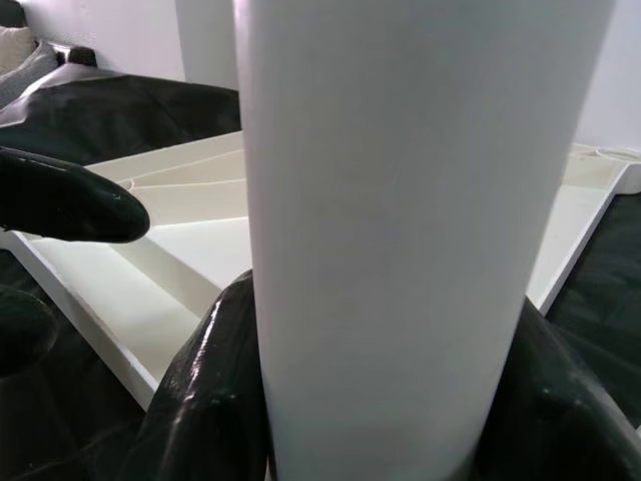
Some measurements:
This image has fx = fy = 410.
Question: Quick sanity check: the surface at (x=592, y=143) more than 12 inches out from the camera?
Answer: yes

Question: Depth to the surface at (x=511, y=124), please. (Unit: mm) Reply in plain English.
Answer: The camera sees the surface at (x=511, y=124) at a depth of 48 millimeters.

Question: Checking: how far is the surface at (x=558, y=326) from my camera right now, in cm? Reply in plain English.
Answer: The depth of the surface at (x=558, y=326) is 19.8 centimeters.

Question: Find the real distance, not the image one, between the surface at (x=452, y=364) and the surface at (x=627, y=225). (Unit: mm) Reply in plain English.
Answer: The surface at (x=627, y=225) lies at a distance from the surface at (x=452, y=364) of about 329 millimeters.

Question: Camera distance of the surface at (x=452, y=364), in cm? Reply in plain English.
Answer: The surface at (x=452, y=364) has a depth from the camera of 5.4 centimeters.

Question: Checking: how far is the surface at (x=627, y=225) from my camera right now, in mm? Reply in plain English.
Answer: The range from the camera to the surface at (x=627, y=225) is 303 millimeters.

